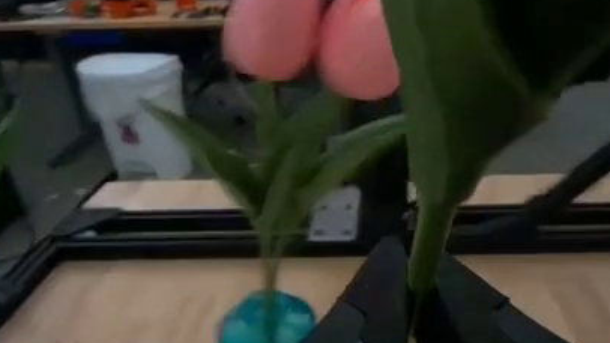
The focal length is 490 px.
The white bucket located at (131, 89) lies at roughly 229.7 centimetres from the camera.
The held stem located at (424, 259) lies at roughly 8.7 centimetres from the camera.
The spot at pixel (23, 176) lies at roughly 274.0 centimetres from the camera.
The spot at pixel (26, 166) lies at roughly 285.3 centimetres from the camera.
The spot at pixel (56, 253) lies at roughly 57.5 centimetres from the camera.
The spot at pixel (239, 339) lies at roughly 33.7 centimetres from the camera.
